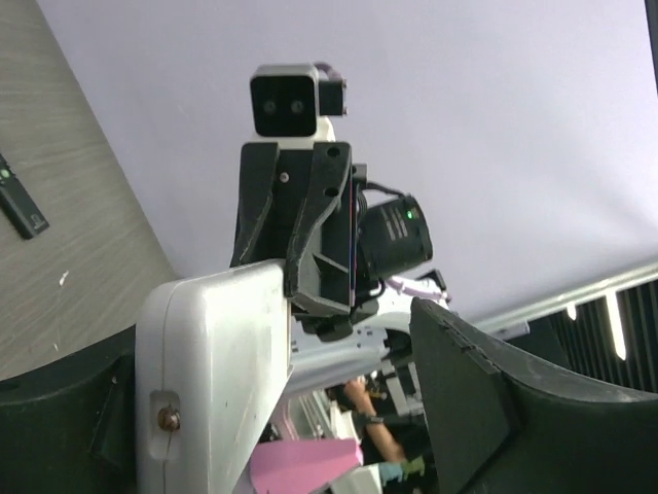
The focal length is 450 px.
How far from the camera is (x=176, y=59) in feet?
2.416

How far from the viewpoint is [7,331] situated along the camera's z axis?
412 mm

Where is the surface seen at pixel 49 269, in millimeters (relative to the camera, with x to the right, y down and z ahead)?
(-322, 25, 497)

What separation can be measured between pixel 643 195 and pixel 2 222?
1.027 metres

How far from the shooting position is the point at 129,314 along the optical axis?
62.0 centimetres

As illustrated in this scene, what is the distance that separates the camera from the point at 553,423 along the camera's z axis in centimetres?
6.2

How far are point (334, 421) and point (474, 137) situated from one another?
40.53 inches

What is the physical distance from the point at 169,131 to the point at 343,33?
1.127 ft

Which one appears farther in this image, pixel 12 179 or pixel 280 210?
pixel 12 179

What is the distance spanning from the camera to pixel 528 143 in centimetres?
81.5

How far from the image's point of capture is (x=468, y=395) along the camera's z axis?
3.75 inches

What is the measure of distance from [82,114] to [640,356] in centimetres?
409.5

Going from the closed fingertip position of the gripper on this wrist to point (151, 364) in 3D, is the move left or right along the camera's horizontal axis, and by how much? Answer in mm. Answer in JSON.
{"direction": "left", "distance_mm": 27}

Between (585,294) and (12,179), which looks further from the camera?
(585,294)

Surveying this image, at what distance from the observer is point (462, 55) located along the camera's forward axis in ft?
2.495

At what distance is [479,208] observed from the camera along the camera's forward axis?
0.850 metres

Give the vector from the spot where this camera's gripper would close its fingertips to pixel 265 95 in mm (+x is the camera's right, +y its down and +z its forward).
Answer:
(-32, -116, 133)

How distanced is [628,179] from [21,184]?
0.979 metres

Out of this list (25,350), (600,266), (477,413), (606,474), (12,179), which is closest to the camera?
(606,474)

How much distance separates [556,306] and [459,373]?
92.7 cm

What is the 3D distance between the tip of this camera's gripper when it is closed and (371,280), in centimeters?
22.0

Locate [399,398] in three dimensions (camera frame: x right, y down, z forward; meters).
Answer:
(0.170, 0.368, 1.080)

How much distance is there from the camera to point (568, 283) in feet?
2.987

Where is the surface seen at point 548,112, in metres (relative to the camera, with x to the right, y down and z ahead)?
(0.390, -0.239, 0.799)

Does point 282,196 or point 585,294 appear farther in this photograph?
point 585,294

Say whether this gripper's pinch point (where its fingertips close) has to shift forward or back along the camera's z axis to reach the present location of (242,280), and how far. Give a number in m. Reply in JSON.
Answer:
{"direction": "back", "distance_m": 0.033}

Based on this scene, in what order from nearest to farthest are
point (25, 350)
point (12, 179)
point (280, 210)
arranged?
point (280, 210) → point (25, 350) → point (12, 179)
